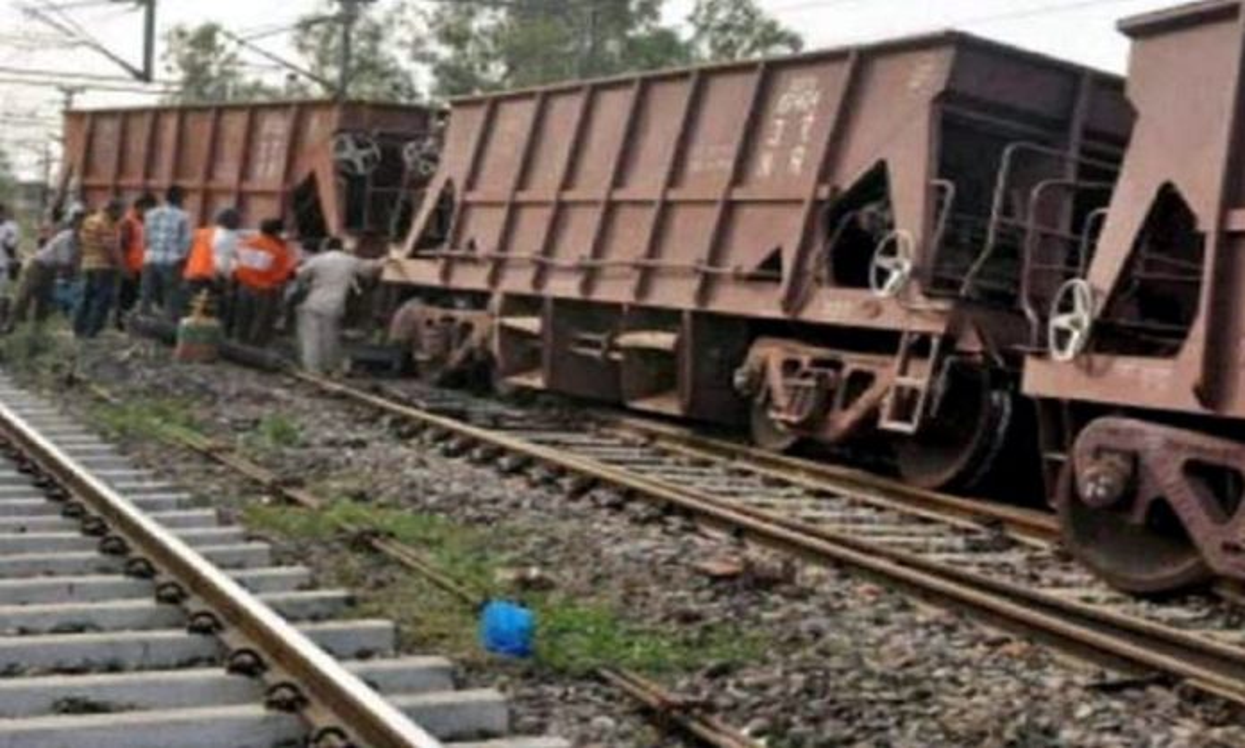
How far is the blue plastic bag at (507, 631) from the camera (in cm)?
607.8
